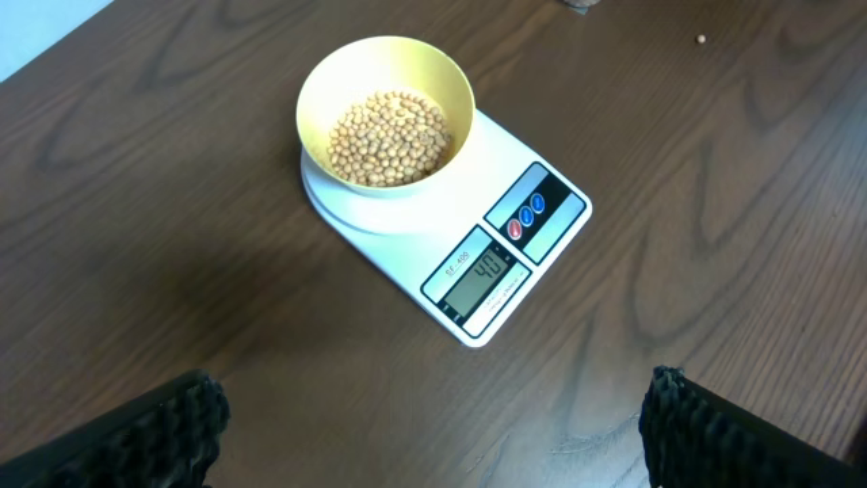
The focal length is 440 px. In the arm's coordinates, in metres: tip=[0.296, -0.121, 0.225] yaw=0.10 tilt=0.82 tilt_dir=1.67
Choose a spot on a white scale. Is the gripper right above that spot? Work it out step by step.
White scale: pixel (465, 241)
Going straight down, the gripper lands at: (434, 407)
Gap right in the image ≈ 0.023 m
Gap up in the image ≈ 0.116 m
Image right, in the arm's axes = (cos(yaw), sin(yaw)) = (cos(0.10), sin(0.10)) = (0.995, 0.100)
Image up, in the arm's axes = (-sin(yaw), cos(yaw)) = (-0.100, 0.995)
Move = gap right × image right + gap up × image up = 0.023 × (0.995, 0.100) + 0.116 × (-0.100, 0.995) = (0.011, 0.118) m
Target = tip + move = (0.296, -0.121) + (0.011, 0.118) = (0.307, -0.003) m
Length of the move = √(0.011² + 0.118²) = 0.119 m
Lined up (within 0.02 m)? 0.119 ≥ 0.02, so no
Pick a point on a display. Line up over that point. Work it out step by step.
Display: pixel (477, 282)
Going straight down, the gripper lands at: (434, 407)
Gap right in the image ≈ 0.032 m
Gap up in the image ≈ 0.086 m
Image right, in the arm's axes = (cos(yaw), sin(yaw)) = (cos(0.10), sin(0.10)) = (0.995, 0.100)
Image up, in the arm's axes = (-sin(yaw), cos(yaw)) = (-0.100, 0.995)
Move = gap right × image right + gap up × image up = 0.032 × (0.995, 0.100) + 0.086 × (-0.100, 0.995) = (0.023, 0.089) m
Target = tip + move = (0.296, -0.121) + (0.023, 0.089) = (0.319, -0.032) m
Length of the move = √(0.023² + 0.089²) = 0.092 m
Lined up to begin with (within 0.02 m)? 0.092 ≥ 0.02, so no
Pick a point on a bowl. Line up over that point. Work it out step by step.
Bowl: pixel (386, 63)
Going straight down, the gripper lands at: (434, 407)
Gap right in the image ≈ -0.036 m
Gap up in the image ≈ 0.239 m
Image right, in the arm's axes = (cos(yaw), sin(yaw)) = (cos(0.10), sin(0.10)) = (0.995, 0.100)
Image up, in the arm's axes = (-sin(yaw), cos(yaw)) = (-0.100, 0.995)
Move = gap right × image right + gap up × image up = -0.036 × (0.995, 0.100) + 0.239 × (-0.100, 0.995) = (-0.060, 0.234) m
Target = tip + move = (0.296, -0.121) + (-0.060, 0.234) = (0.236, 0.113) m
Length of the move = √((-0.060)² + 0.234²) = 0.242 m
Lined up to begin with (within 0.02 m)? 0.242 ≥ 0.02, so no
